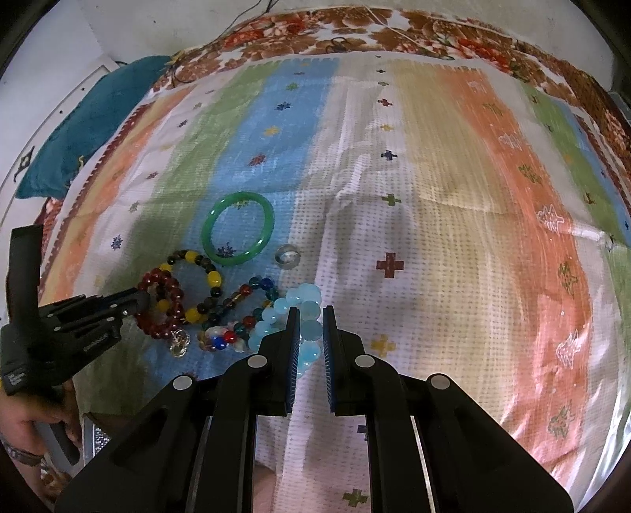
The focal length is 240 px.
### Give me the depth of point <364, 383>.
Close to 7.1 cm.

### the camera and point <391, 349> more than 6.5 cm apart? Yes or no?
yes

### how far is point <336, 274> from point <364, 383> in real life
They're about 11.0 cm apart.

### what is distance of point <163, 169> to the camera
Approximately 28.9 cm.

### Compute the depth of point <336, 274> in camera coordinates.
It's 17.7 cm away.

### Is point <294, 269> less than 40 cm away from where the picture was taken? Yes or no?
yes

